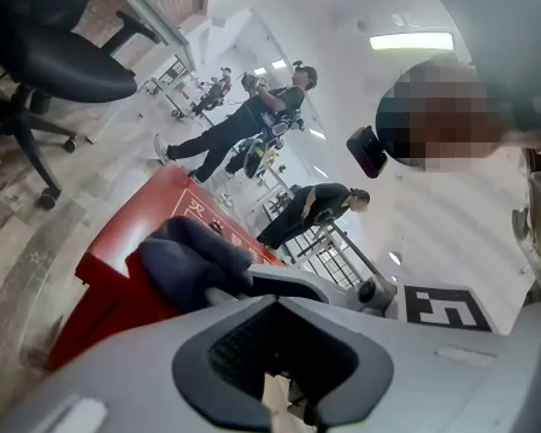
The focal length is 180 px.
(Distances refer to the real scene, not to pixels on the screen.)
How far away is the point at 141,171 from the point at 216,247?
1.291 m

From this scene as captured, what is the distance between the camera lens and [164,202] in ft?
0.581

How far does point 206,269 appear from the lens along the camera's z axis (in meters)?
0.124

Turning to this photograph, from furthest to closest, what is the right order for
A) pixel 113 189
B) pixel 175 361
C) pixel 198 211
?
1. pixel 113 189
2. pixel 198 211
3. pixel 175 361

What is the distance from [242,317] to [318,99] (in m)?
3.932

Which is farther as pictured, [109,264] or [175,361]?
[109,264]

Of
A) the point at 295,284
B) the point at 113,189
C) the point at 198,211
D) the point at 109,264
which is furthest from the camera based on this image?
the point at 113,189

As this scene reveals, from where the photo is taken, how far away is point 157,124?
1813mm

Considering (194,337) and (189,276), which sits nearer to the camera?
(194,337)

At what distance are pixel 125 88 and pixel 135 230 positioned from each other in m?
0.662

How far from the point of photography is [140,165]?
1.088 metres

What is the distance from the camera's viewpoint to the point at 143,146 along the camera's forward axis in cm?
127.3

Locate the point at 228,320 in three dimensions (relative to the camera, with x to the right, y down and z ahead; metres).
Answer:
(-0.020, 0.048, 0.078)

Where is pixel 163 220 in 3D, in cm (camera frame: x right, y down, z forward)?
(-10.3, 0.4, 16.2)

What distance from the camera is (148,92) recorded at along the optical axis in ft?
7.336

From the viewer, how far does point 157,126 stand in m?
1.803

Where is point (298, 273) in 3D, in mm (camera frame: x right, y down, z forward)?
(26, 54, 168)

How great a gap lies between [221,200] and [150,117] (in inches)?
52.06

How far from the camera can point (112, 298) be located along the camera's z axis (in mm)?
103

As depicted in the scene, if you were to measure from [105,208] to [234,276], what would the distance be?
0.888 m

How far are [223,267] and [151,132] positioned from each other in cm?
207.2

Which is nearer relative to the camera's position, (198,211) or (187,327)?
(187,327)

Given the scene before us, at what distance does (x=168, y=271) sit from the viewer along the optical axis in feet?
0.377
